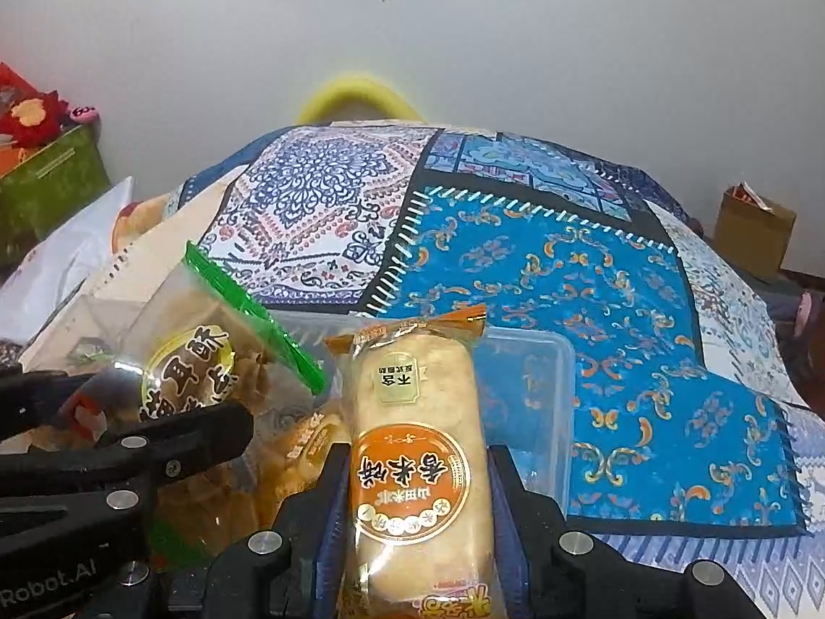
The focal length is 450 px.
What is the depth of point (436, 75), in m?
1.000
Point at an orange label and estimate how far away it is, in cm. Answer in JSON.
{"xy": [410, 487], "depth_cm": 10.1}
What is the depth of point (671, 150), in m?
1.005
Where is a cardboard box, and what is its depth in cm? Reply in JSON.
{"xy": [751, 238], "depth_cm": 84.0}
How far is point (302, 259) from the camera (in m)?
0.311
